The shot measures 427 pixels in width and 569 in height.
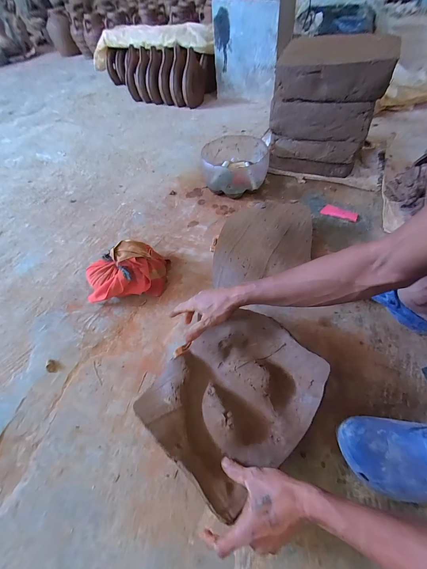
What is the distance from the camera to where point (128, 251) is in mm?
596

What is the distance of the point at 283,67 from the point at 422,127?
743mm

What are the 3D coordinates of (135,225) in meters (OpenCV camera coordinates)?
(-0.268, -0.202, 0.832)

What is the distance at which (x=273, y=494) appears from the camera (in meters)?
0.321

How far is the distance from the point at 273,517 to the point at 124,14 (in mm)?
3002

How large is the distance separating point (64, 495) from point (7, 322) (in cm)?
44.5

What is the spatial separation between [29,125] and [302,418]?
1.956 m

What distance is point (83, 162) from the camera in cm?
113.1

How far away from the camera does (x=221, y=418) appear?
413mm

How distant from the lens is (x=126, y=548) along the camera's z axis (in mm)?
377

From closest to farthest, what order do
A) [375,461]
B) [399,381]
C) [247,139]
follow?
[375,461], [399,381], [247,139]

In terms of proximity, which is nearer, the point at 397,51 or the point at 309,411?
the point at 309,411

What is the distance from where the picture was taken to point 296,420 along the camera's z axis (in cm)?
42.1

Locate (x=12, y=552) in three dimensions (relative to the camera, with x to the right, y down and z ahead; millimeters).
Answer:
(-324, 431, 388)

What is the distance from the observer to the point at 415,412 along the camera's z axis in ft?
1.491

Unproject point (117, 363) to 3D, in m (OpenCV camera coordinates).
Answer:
(-0.223, 0.183, 0.562)

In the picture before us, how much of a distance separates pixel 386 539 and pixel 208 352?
34.5 cm

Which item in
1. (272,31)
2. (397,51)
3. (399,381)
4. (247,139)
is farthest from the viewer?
(272,31)

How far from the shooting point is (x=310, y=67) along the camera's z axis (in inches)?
25.20

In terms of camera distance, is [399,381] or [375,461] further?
[399,381]

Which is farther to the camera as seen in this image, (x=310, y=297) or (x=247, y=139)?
(x=247, y=139)

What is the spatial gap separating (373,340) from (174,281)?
513 millimetres

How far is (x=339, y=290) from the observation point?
15.11 inches
